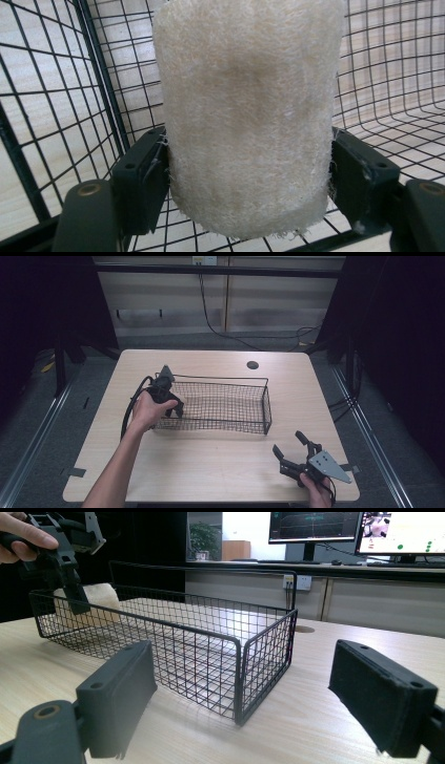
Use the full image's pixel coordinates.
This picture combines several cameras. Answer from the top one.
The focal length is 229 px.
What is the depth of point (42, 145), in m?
0.13
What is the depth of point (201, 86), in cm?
6.2
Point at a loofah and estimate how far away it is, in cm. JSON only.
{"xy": [246, 115], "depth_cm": 6.2}
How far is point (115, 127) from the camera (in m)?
0.14
